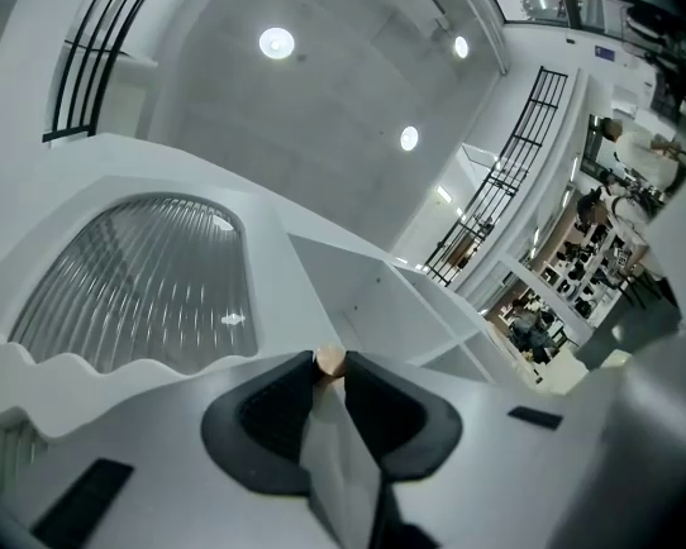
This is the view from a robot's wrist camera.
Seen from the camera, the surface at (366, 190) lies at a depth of 5.04 m.
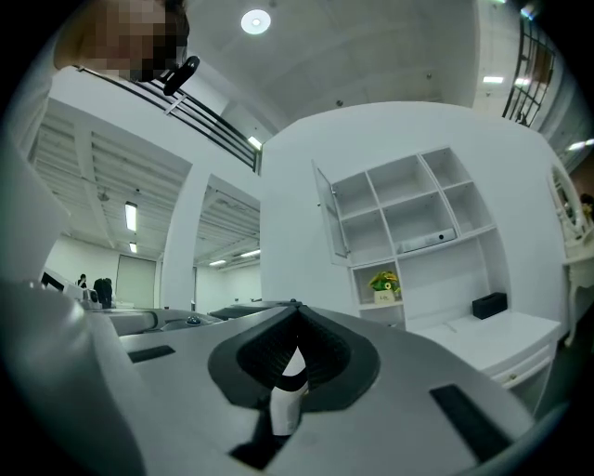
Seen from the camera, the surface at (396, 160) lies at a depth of 0.79 m.
